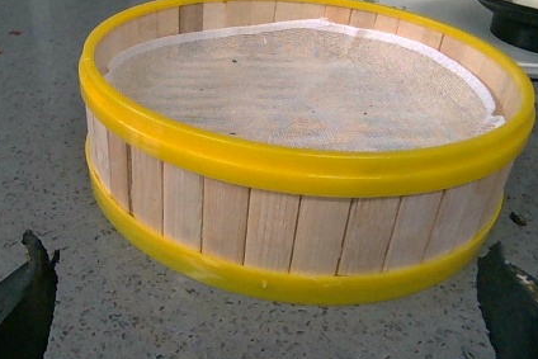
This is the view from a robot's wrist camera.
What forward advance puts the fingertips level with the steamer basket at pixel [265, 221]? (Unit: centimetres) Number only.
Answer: 7.0
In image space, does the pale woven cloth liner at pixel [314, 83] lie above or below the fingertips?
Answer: Above
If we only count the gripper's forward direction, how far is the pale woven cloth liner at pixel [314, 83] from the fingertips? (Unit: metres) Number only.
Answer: 0.221
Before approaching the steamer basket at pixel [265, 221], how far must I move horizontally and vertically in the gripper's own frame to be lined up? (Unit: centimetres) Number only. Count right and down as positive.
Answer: (0.9, 3.8)
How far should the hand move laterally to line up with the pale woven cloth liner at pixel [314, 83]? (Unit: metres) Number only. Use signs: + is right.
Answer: 0.052
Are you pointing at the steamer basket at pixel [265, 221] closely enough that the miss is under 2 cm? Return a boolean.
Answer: False
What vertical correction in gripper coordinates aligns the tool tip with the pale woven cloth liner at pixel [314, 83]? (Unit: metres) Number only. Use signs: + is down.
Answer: 0.044
